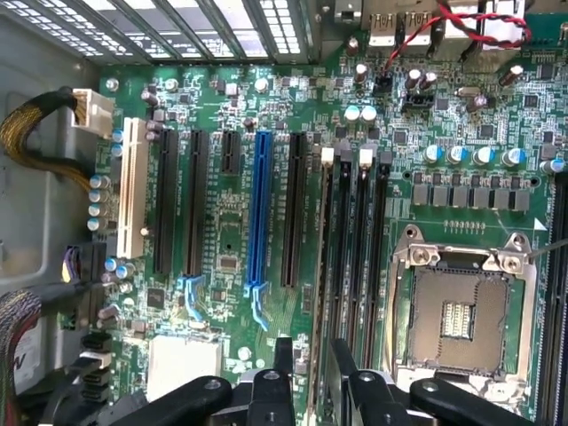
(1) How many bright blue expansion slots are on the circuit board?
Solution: Just one
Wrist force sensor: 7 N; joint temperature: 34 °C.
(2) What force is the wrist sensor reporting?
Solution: The wrist sensor is reporting a force of 7 N.
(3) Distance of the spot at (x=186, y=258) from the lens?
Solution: about 8.3 inches
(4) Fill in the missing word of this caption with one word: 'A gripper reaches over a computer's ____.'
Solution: Motherboard
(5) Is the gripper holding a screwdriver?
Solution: No, it isn't
